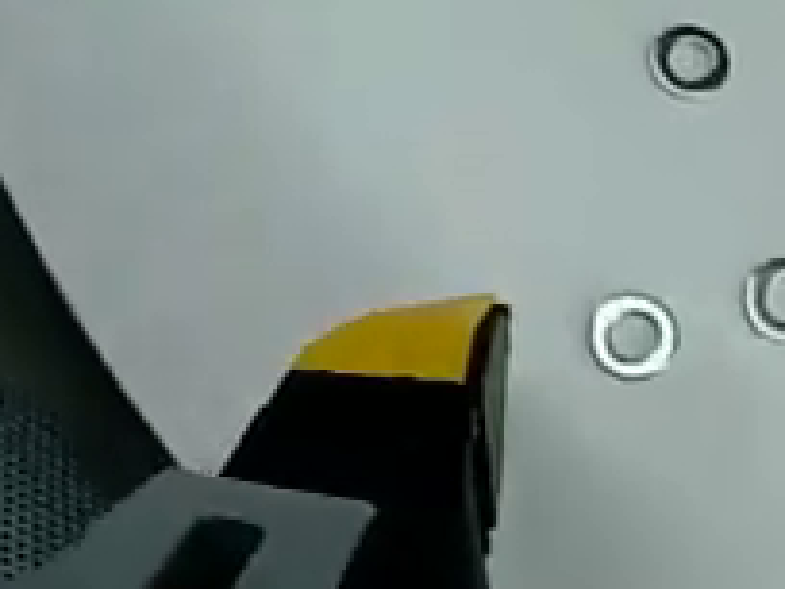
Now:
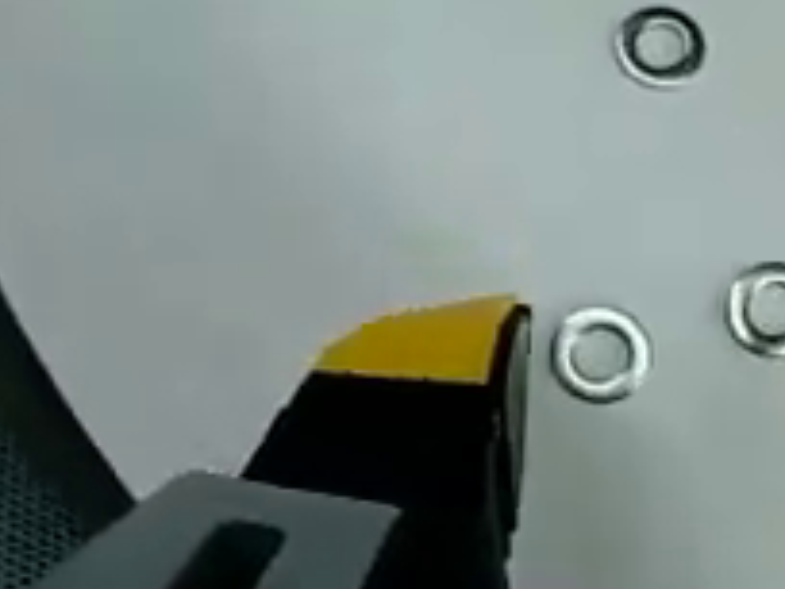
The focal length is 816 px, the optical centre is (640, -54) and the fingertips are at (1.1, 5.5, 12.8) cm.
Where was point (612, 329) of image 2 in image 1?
[643, 315]
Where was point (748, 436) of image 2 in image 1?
[767, 422]
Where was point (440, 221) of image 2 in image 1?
[473, 220]
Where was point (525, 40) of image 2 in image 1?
[559, 55]
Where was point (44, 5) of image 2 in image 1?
out of view
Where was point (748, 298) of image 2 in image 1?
[763, 291]
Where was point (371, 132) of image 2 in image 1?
[415, 132]
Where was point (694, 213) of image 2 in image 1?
[716, 215]
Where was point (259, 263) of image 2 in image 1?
[303, 248]
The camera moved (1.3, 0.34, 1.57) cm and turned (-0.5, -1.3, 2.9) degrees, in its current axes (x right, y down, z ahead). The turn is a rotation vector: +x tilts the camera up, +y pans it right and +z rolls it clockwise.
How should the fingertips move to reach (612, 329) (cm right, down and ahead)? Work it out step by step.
In image 1: (643, 315)
Lens distortion: significant, but it mostly cancels in the depth
With the camera's turn undone = (643, 315) rotated by (0.5, 1.3, -2.9) degrees = (680, 306)
Disparity in x = 680 - 612 = 68 px
Pixels from centre = 680 - 640 = 40 px
Depth = (focal length · move right - pixels from centre · move ahead) / disparity = (816 · 1.3 - 40 · 1.57) / 68 = (1060.8 - 62.8) / 68 = 998 / 68 = 14.7 cm
Right of the camera ≈ -0.6 cm
Down from the camera ≈ 7.5 cm
Offset = (right, down, depth) - fingertips = (-0.6, 7.5, 14.7) - (1.1, 5.5, 12.8) = (-1.7, 2.0, 1.9) cm
Between the fingers? no
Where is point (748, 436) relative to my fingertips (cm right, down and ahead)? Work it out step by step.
In image 1: (767, 422)
Lens distortion: too large to triangulate
Depth by eye ≈ 13.4 cm
Right of the camera ≈ 2.0 cm
Down from the camera ≈ 9.3 cm
Offset = (right, down, depth) - fingertips = (2.0, 9.3, 13.4) - (1.1, 5.5, 12.8) = (0.9, 3.8, 0.6) cm
Between the fingers? no
